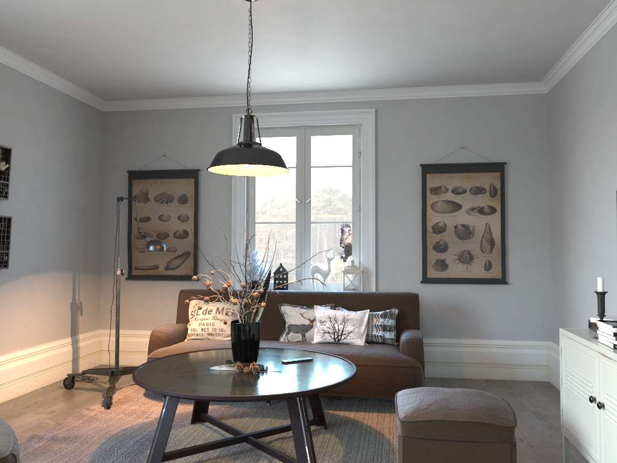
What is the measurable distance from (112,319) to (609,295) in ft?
14.9

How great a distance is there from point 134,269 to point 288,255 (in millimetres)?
1612

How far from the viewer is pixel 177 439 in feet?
10.8

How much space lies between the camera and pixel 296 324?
14.4 ft

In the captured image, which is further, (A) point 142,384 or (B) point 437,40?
(B) point 437,40

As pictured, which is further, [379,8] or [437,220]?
[437,220]

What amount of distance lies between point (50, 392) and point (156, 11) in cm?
316

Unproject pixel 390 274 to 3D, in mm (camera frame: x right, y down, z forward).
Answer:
(792, 442, 5144)

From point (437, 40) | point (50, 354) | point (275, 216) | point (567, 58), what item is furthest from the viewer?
point (275, 216)

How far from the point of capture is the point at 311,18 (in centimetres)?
359

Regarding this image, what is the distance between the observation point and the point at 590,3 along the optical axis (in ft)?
11.0

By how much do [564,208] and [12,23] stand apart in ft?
14.6

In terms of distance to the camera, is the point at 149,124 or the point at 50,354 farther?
the point at 149,124

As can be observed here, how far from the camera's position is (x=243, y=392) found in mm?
2628

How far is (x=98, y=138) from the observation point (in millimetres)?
5583

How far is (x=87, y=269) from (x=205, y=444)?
3.01m

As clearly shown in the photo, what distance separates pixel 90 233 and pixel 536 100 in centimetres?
454

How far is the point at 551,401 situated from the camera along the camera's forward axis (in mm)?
4212

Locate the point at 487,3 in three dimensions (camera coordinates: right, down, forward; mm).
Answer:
(1127, -1413, 3361)

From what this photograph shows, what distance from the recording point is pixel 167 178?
18.0 ft

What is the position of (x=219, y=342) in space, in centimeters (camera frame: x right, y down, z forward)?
(-71, 92, 428)

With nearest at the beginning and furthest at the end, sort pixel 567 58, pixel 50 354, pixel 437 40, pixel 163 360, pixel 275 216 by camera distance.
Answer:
pixel 163 360, pixel 437 40, pixel 567 58, pixel 50 354, pixel 275 216

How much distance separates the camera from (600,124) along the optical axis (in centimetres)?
373
